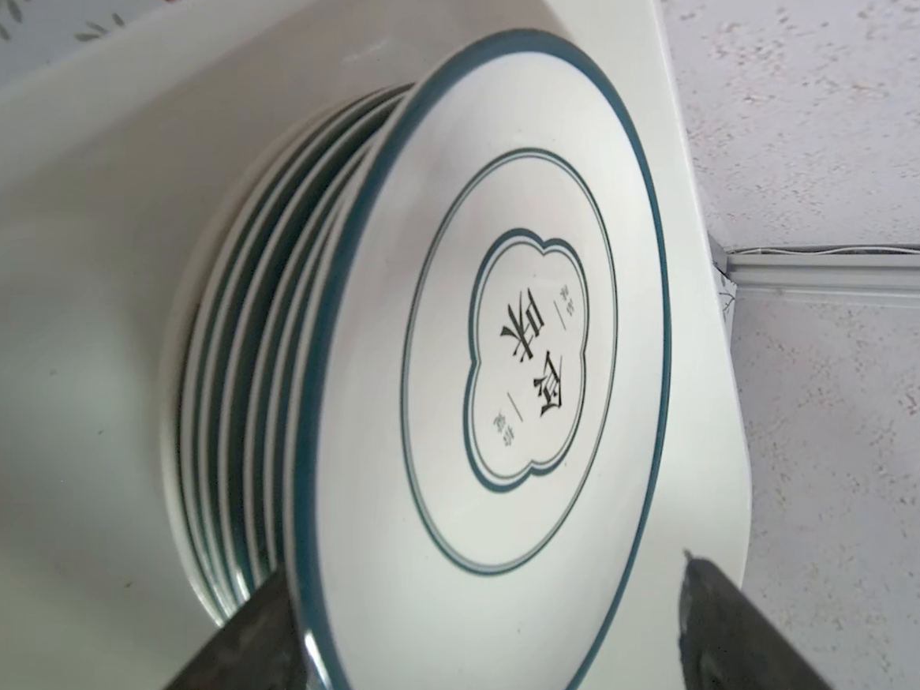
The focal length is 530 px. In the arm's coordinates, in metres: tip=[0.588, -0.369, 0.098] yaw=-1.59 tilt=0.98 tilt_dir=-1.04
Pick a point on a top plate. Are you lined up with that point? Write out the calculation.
Top plate: at (521, 391)
Spot straight below the gripper: (401, 538)
Error right in the image ≈ 0.056 m
Error up in the image ≈ 0.019 m
Image right, in the arm's axes = (cos(yaw), sin(yaw)) = (cos(-1.59), sin(-1.59)) = (-0.019, -1.000)
Image up, in the arm's axes = (-sin(yaw), cos(yaw)) = (1.000, -0.019)
Move = error right × image right + error up × image up = 0.056 × (-0.019, -1.000) + 0.019 × (1.000, -0.019) = (0.018, -0.056) m
New position = tip + move = (0.588, -0.369) + (0.018, -0.056) = (0.606, -0.425) m
Distance to move = √(0.018² + (-0.056)²) = 0.059 m
Lined up (within 0.02 m)? 0.059 ≥ 0.02, so no
